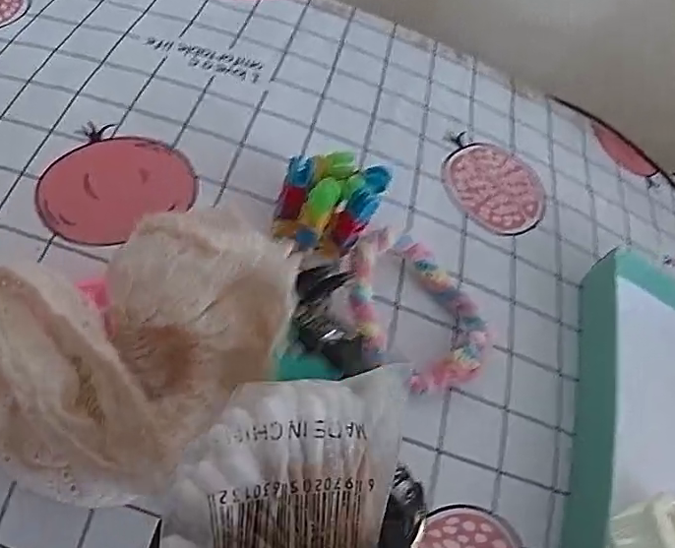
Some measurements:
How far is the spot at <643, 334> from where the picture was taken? 30.7 centimeters
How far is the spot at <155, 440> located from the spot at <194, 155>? 16.1 centimeters
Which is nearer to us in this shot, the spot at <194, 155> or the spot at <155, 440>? the spot at <155, 440>
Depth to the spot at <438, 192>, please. 31.3 centimeters
